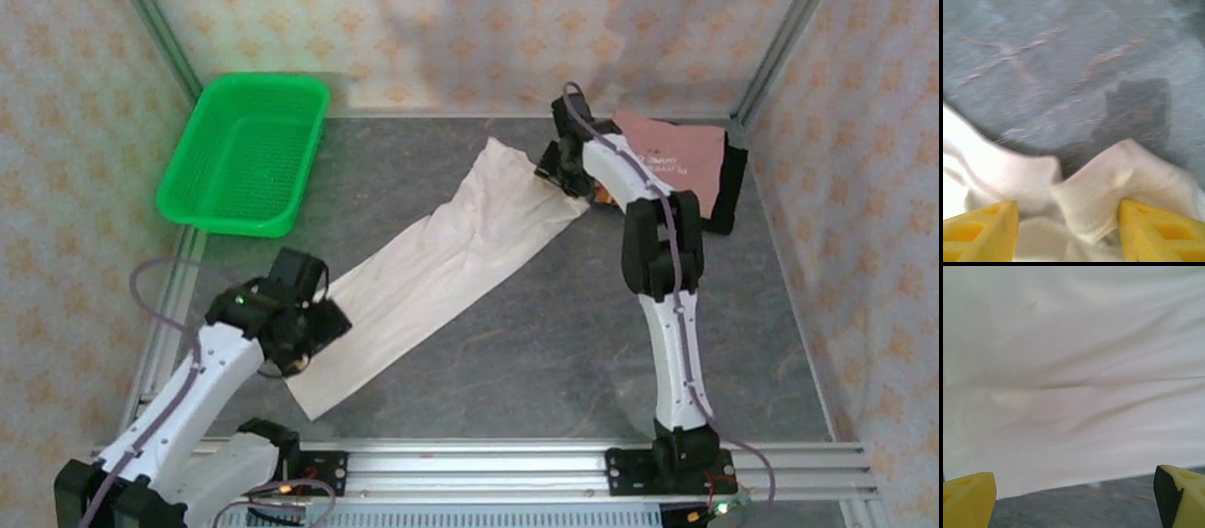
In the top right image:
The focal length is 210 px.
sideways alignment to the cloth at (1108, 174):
Right by 1.8 cm
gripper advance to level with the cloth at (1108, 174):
0.8 cm
